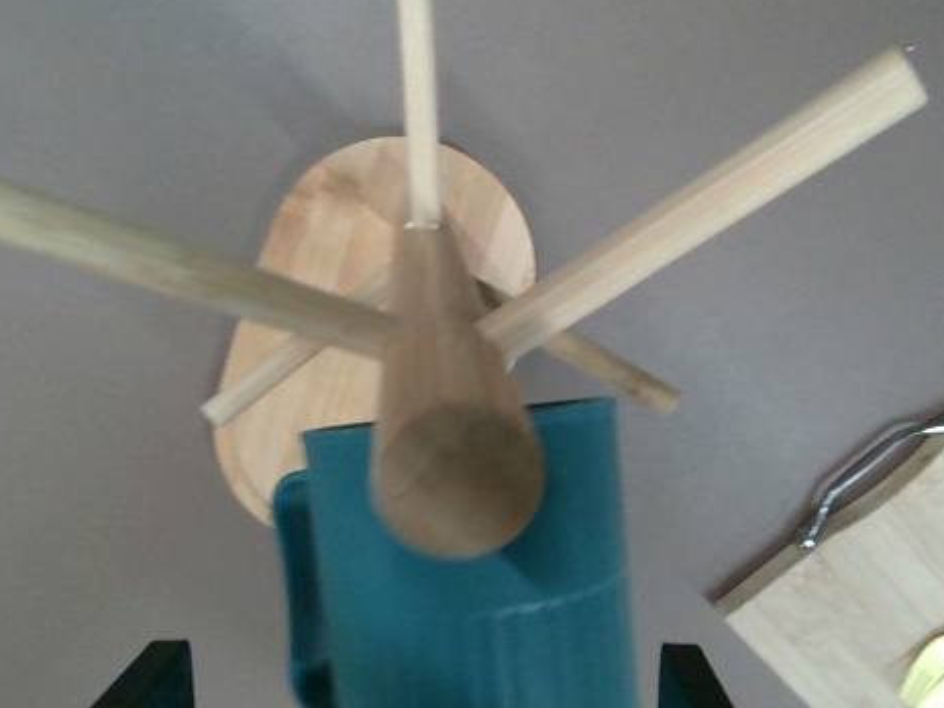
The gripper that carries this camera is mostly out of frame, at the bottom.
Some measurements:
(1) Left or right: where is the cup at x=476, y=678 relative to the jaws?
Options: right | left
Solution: right
